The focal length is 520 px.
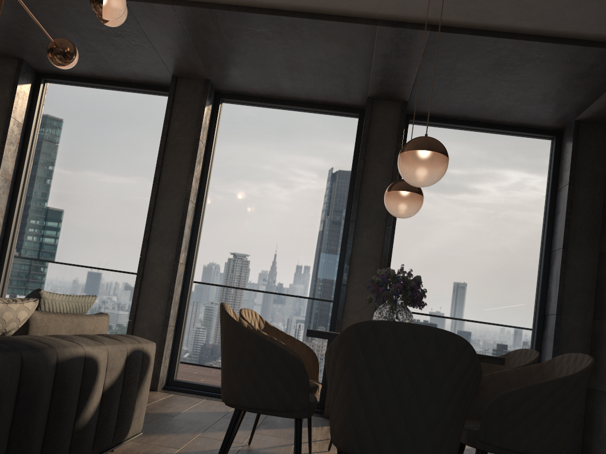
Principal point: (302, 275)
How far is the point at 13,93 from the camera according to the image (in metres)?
5.17

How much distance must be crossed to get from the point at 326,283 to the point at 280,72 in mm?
1994

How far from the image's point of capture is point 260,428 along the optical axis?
379cm

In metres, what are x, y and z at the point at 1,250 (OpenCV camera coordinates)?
(-3.04, -0.24, 5.27)

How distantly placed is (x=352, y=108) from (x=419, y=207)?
2.44m

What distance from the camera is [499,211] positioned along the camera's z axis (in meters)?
5.05

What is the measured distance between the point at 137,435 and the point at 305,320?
8.09 ft

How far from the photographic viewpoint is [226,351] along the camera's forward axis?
7.49 feet

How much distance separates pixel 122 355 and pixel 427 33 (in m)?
3.08

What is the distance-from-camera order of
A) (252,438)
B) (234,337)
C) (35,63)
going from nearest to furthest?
(234,337) → (252,438) → (35,63)

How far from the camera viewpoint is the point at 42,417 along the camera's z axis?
5.80 ft

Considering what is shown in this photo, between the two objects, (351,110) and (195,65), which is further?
(351,110)

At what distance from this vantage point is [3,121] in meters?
5.18

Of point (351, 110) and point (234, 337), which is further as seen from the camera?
point (351, 110)

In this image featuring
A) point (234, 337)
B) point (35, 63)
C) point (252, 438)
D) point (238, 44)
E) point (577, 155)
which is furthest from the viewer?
point (35, 63)

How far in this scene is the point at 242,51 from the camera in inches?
175

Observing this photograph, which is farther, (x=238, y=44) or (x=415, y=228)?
(x=415, y=228)

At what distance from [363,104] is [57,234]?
3.33m

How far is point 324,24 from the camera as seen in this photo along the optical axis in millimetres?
3875

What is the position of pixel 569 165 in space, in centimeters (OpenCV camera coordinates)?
(244, -100, 478)

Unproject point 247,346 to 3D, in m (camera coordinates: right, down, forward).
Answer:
(-0.24, 0.30, 2.22)

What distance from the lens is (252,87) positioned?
5108 mm

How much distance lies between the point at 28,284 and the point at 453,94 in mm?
4486
